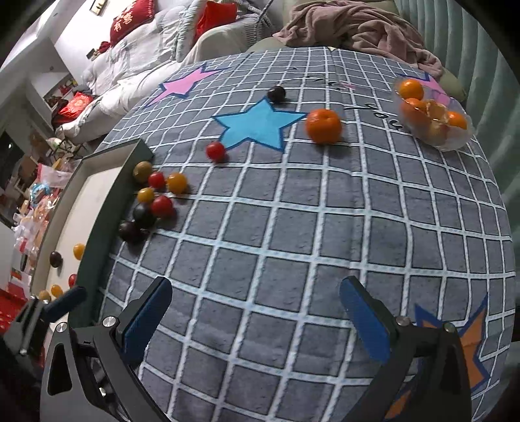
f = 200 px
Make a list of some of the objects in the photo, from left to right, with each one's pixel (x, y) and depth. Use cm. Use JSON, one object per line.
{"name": "yellow cherry tomato", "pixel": [145, 195], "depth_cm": 19.2}
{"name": "red cherry tomato", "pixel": [156, 180], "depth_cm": 20.4}
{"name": "red cherry tomato", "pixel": [162, 206], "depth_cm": 17.6}
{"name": "yellow cherry tomato", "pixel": [176, 183], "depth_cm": 19.0}
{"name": "red cherry tomato", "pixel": [215, 151], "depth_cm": 20.0}
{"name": "orange tangerine", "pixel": [323, 126], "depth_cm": 16.7}

